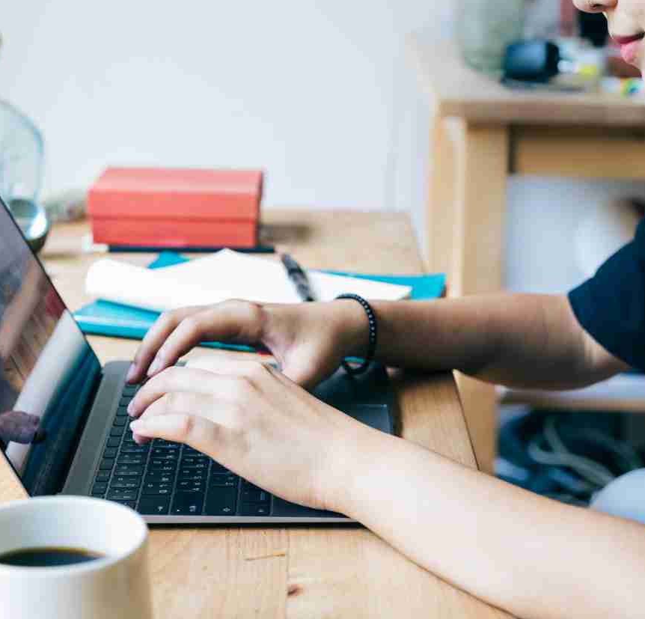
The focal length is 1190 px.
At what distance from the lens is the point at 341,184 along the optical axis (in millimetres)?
2319

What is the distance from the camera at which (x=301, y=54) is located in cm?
224

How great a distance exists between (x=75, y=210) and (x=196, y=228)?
8.3 inches

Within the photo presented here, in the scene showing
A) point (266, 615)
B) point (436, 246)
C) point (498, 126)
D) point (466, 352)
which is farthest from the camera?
point (436, 246)

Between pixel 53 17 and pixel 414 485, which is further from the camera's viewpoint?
pixel 53 17

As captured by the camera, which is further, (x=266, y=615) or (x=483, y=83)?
(x=483, y=83)

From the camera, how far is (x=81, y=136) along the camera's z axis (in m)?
2.27

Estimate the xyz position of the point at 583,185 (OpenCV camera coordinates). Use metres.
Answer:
(0.52, -0.25, 2.35)

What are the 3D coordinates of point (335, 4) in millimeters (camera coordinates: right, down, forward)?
(24, -571, 2216)

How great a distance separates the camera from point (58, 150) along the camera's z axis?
227cm

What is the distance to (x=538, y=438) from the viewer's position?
2.40 meters

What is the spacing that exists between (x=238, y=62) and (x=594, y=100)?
32.7 inches

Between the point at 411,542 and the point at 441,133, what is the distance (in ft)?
4.80

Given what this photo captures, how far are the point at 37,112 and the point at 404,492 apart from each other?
5.69 ft

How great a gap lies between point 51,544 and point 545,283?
1.89 meters

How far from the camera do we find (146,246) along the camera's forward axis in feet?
4.44

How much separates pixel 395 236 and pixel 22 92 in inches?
42.1

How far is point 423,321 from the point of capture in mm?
1005

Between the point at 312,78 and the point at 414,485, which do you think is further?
the point at 312,78

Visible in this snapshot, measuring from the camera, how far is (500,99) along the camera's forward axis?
1.61 meters

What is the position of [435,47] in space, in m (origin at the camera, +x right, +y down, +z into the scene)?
(0.20, -0.46, 2.08)

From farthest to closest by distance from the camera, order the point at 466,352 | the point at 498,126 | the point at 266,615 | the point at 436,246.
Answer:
the point at 436,246 > the point at 498,126 > the point at 466,352 > the point at 266,615

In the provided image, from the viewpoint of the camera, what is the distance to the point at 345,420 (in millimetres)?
743
